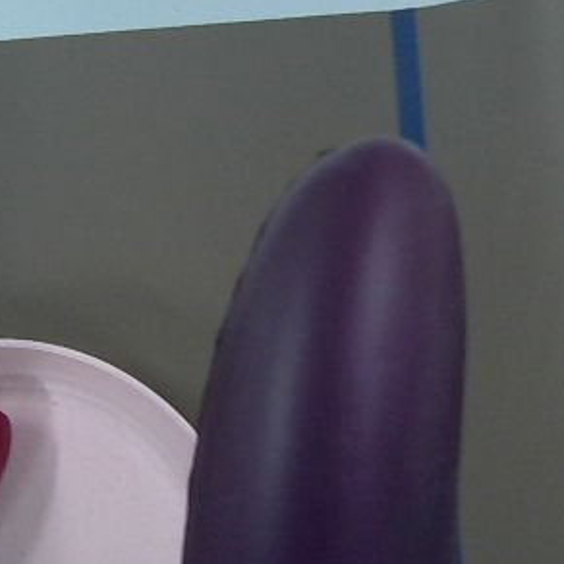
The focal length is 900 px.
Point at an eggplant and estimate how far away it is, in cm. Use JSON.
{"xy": [337, 466], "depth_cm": 12.0}
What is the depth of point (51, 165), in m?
0.378
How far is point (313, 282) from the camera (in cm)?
12.9
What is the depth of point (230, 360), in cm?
13.4
